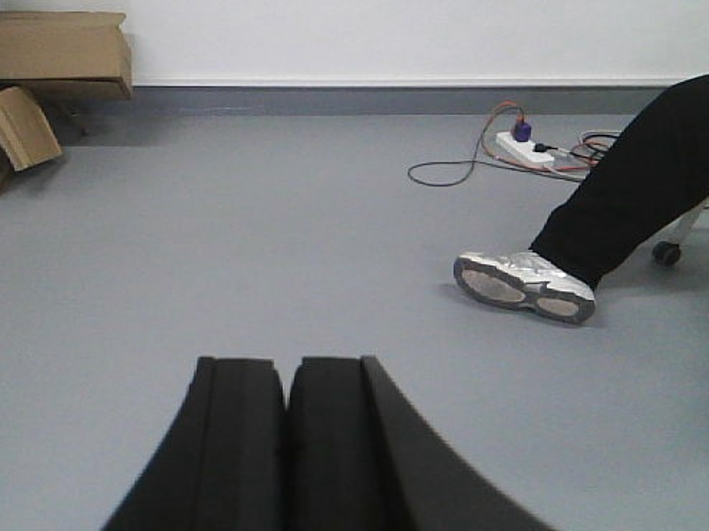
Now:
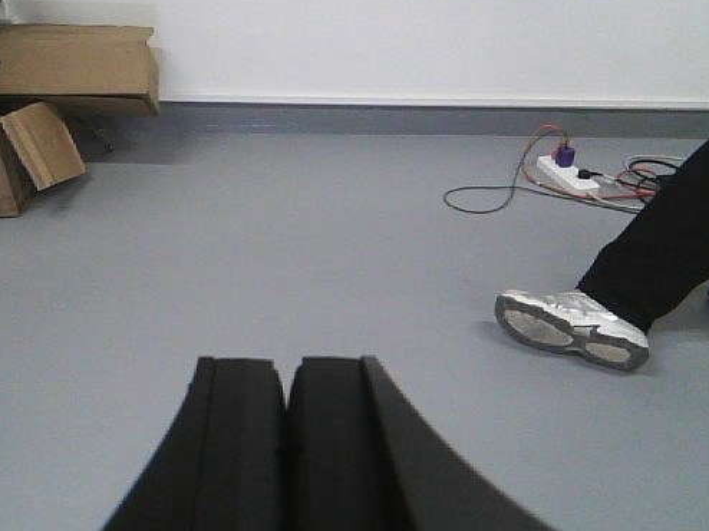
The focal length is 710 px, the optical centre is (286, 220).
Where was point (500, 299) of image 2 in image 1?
[458, 261]
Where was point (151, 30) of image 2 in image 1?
[123, 16]
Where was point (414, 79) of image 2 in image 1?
[378, 61]
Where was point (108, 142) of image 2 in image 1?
[83, 126]
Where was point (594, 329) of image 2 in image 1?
[544, 285]
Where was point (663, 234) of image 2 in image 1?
[606, 196]
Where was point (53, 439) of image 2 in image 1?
[39, 399]
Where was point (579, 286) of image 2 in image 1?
[531, 247]
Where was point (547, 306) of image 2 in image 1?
[501, 265]
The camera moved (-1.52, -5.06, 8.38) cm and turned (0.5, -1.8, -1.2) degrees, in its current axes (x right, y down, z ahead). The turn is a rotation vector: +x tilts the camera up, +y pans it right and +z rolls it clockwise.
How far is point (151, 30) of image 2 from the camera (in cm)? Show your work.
Same point in image 1: (123, 16)
Lens distortion: small
Corrected for the turn = (123, 16) rotated by (-0.5, 1.8, 1.2) degrees = (151, 21)
Disparity in y = 21 - 30 = -9 px, too small to triangulate
Estimated depth ≈ 210.0 cm
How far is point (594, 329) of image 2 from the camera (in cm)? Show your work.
Same point in image 1: (544, 285)
Lens distortion: small
Corrected for the turn = (544, 285) rotated by (-0.5, 1.8, 1.2) degrees = (568, 298)
Disparity in y = 298 - 329 = -31 px
Pixels from centre = 298 - 220 = 78 px
Depth = (focal length * move down - pixels from centre * move ahead) / disparity = (710 * (-5.06) - 78 * 8.38) / (-31) = (-3592.6 - 653.64) / (-31) = -4246.24 / (-31) = 137.0 cm
